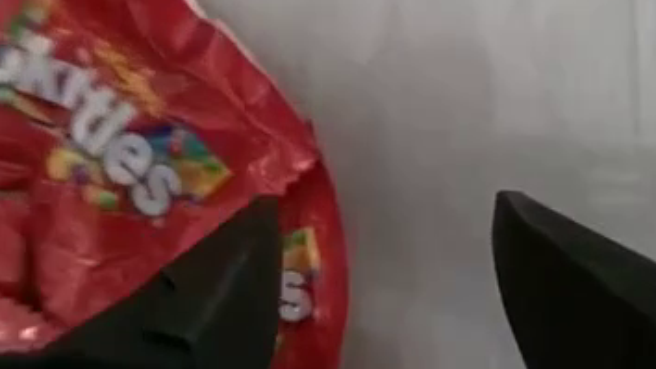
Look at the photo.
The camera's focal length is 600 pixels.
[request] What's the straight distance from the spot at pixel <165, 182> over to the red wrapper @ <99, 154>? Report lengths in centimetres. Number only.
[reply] 1.6
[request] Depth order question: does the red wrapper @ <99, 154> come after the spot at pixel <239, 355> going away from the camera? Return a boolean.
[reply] true
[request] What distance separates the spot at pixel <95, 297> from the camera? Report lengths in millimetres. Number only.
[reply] 134
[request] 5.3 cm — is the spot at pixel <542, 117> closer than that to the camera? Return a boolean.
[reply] false
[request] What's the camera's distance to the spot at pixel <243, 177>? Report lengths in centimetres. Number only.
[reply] 12.8
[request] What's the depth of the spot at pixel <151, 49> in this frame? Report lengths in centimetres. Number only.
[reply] 13.1
